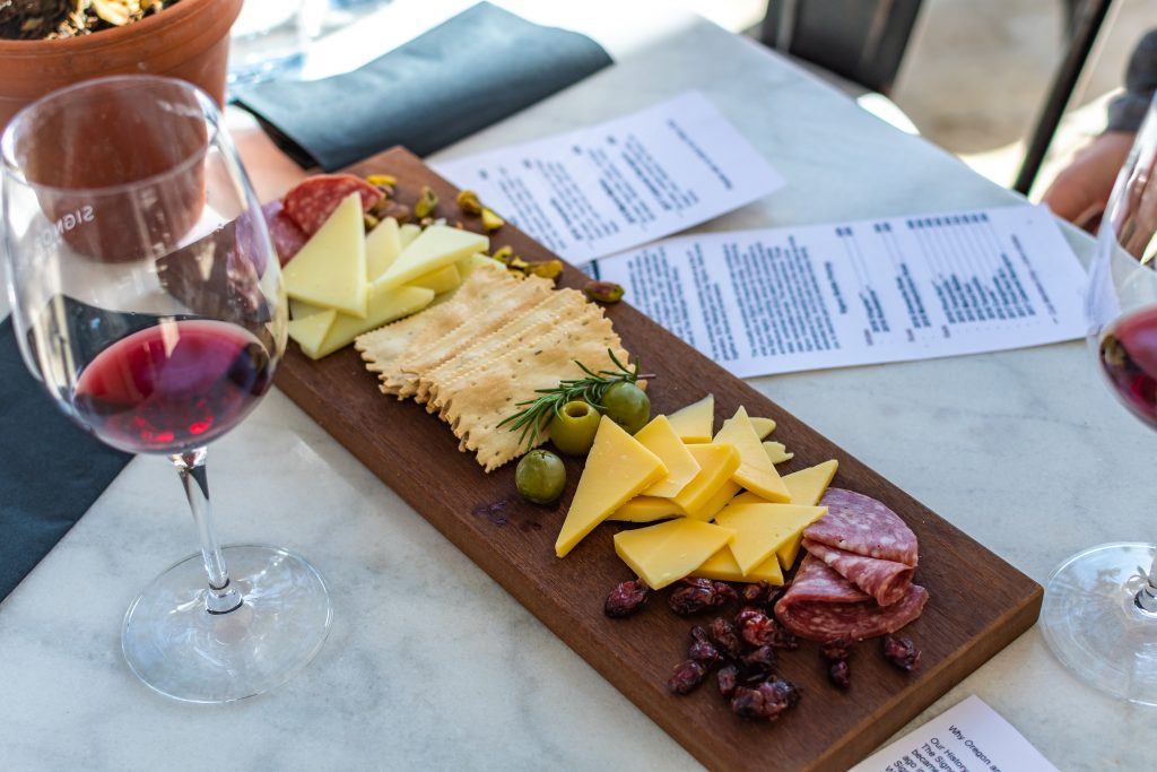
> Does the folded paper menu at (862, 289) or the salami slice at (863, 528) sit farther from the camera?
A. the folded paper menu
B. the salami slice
A
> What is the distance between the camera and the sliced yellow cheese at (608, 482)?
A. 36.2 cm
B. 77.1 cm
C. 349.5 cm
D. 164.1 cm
B
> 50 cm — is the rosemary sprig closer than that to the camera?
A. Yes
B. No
B
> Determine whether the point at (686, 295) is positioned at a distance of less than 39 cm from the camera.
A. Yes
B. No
B
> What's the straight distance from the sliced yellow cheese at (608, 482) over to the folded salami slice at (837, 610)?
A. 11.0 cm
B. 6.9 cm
A
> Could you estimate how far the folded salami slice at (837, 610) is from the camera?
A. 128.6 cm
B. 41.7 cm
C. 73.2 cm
C
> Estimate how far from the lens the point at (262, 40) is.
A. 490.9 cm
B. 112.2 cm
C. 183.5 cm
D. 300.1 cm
B
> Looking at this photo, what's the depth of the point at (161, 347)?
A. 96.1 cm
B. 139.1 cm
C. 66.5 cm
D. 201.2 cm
C
